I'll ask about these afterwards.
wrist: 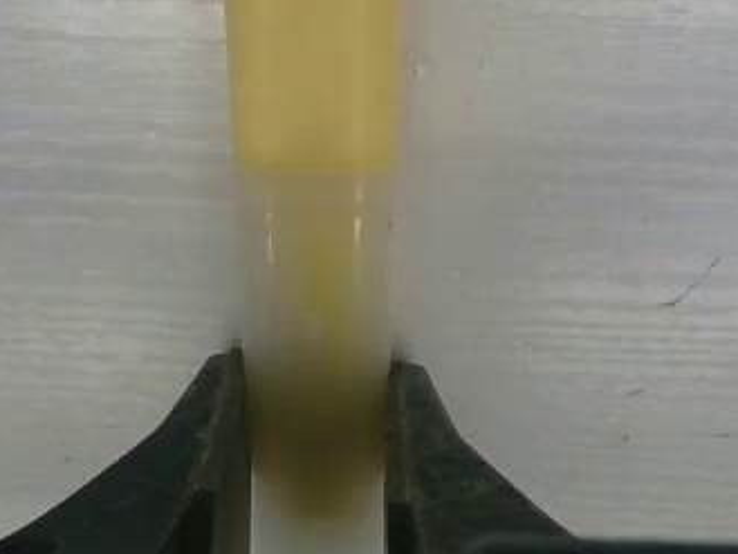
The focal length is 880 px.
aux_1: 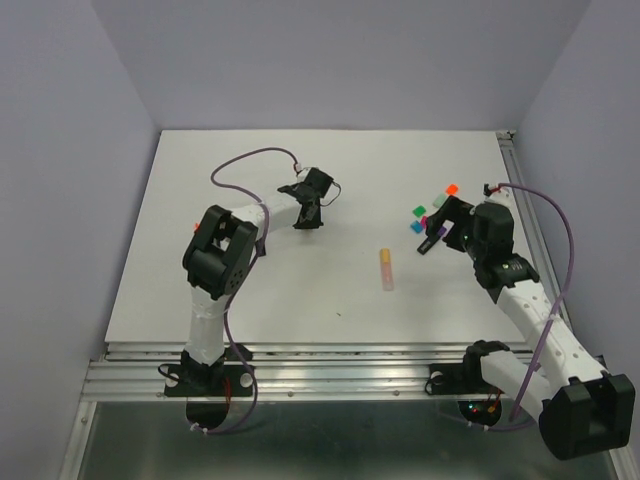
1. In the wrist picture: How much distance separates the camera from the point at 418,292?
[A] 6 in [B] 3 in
A
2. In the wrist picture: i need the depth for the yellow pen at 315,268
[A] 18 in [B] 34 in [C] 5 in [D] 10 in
C
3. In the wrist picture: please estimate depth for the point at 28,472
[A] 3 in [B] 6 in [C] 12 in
B
